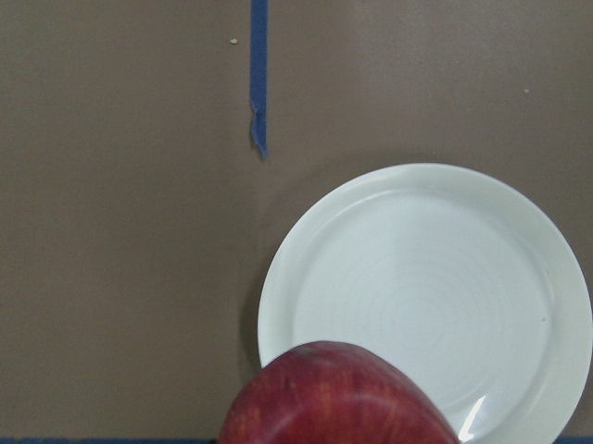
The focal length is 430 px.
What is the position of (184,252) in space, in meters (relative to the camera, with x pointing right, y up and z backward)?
(-0.064, -0.016, -0.248)

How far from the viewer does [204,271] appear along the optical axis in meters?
0.248

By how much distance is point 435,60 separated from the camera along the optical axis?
258 millimetres

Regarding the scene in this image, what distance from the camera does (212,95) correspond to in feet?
0.824

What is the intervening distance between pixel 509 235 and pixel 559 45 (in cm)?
12.3

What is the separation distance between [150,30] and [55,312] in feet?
0.564

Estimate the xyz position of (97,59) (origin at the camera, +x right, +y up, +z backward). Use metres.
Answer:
(-0.116, 0.096, -0.250)

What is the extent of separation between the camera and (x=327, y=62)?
0.255m

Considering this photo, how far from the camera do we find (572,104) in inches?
10.27

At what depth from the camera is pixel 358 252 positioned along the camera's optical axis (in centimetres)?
24.7

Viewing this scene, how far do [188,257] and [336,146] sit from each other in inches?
4.24

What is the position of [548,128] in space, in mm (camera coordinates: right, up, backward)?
(152, 58, -260)

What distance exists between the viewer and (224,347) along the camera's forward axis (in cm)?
24.7

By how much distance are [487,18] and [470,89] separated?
0.151ft

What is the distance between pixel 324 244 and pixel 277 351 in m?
0.065

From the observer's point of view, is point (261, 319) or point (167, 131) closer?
point (261, 319)

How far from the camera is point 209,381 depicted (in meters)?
0.246

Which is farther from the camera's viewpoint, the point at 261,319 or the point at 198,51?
the point at 198,51

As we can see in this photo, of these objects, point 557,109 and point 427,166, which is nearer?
point 427,166

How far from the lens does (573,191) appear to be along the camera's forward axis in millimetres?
259

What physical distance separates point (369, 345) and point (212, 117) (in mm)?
159
